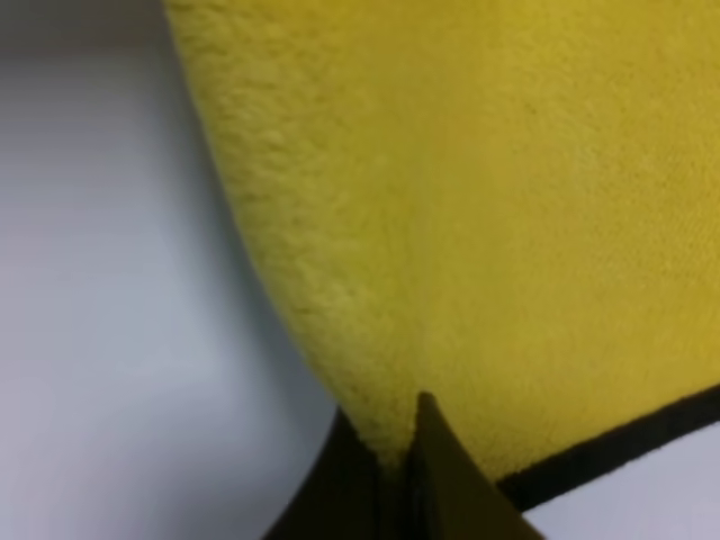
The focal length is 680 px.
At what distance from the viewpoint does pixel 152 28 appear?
5.69 inches

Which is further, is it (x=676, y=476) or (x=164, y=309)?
(x=164, y=309)

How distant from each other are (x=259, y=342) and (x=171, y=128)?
54mm

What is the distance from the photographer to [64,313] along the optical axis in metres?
0.158

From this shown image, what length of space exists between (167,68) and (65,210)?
0.127ft

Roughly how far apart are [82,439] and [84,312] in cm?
3.2

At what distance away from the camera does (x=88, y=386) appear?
0.537ft

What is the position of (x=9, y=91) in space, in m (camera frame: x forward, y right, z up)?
(0.143, -0.073, 0.037)

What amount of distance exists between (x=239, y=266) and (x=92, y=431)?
0.178 ft

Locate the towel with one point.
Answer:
(473, 225)

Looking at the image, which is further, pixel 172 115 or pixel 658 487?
pixel 172 115

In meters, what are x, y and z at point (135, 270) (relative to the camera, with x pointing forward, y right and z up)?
(0.158, -0.052, 0.000)

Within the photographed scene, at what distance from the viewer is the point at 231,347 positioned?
0.166 metres

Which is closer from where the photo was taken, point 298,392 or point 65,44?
point 65,44

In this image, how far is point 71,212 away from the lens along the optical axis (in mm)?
153

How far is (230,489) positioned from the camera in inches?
6.97

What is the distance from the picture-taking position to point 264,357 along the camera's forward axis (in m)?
0.168

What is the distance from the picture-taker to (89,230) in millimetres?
154
